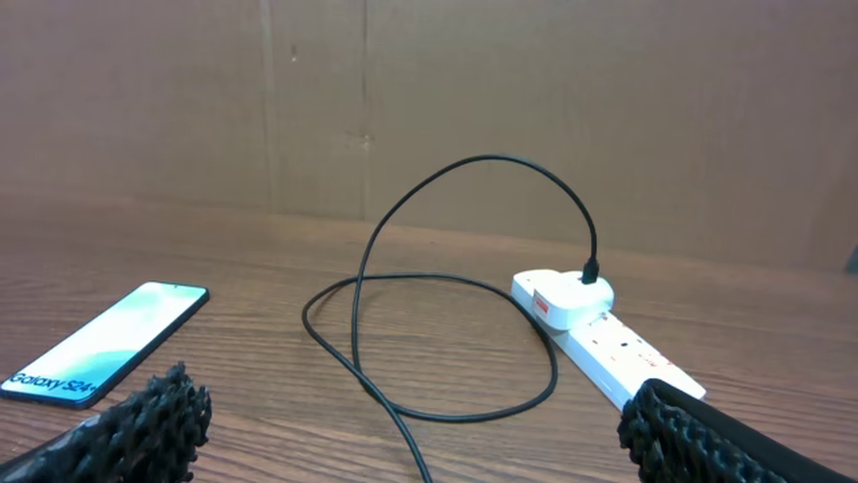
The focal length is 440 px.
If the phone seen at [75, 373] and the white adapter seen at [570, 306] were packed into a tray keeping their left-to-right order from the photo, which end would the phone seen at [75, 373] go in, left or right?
Left.

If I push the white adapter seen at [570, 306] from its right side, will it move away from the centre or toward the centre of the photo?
Toward the centre.

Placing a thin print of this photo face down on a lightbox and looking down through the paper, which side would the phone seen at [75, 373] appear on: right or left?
Right.

